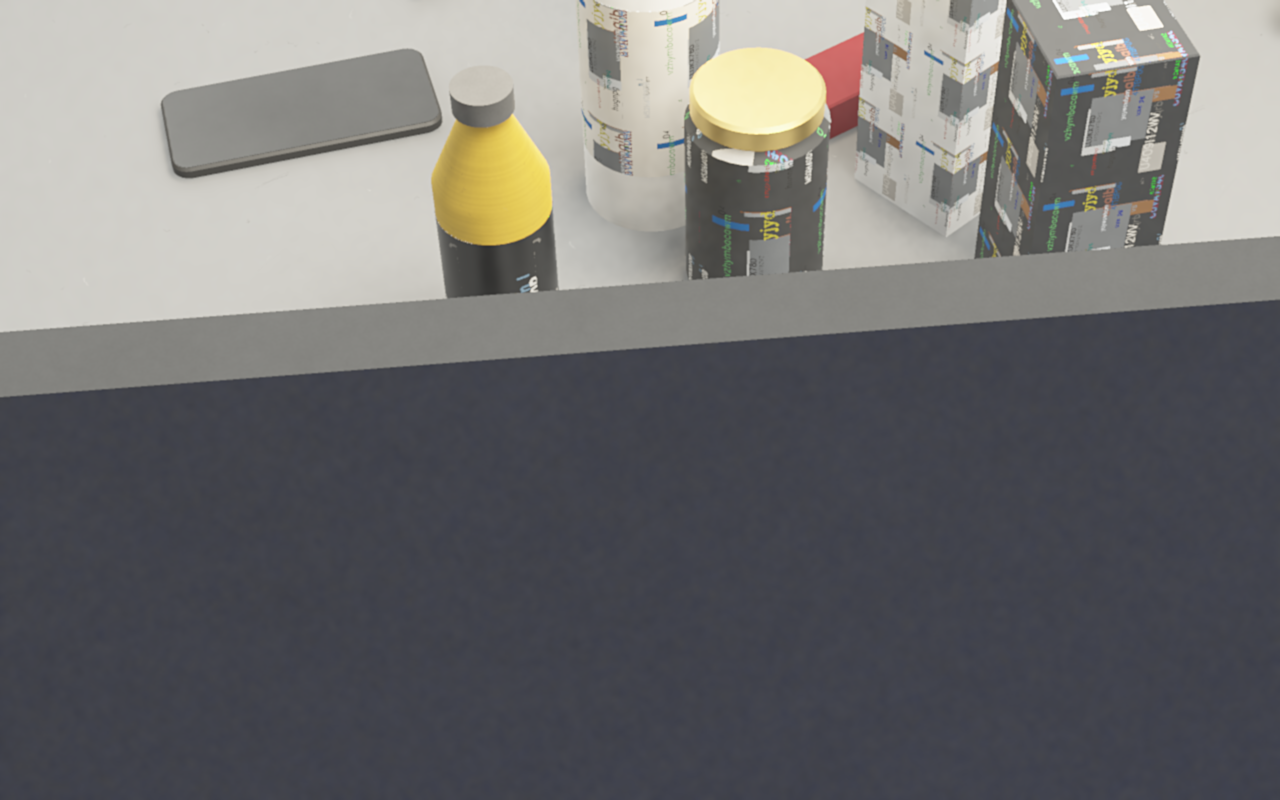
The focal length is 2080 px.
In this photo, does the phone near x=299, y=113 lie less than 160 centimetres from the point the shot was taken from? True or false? true
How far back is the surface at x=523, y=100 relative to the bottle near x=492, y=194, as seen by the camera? about 26.7 centimetres
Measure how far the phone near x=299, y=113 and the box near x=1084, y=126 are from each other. about 49.0 centimetres
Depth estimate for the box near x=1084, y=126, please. about 96.3 centimetres
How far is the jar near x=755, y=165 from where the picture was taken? about 103.4 centimetres
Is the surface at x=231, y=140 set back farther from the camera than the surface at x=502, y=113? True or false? true
